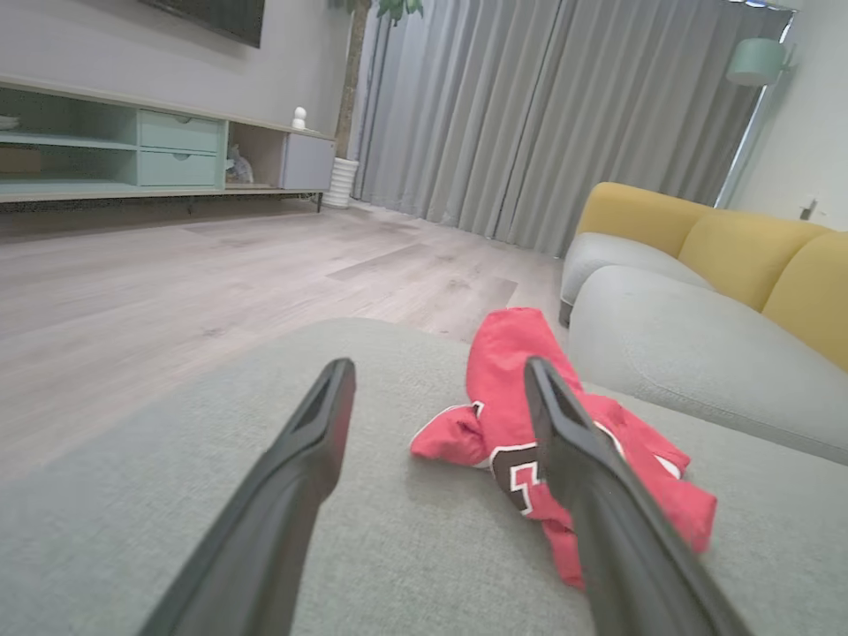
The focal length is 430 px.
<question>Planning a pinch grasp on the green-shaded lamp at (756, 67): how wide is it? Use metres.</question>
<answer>0.29</answer>
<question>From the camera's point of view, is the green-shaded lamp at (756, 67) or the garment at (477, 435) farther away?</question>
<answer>green-shaded lamp</answer>
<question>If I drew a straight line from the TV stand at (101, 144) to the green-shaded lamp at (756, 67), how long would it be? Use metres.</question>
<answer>3.36</answer>
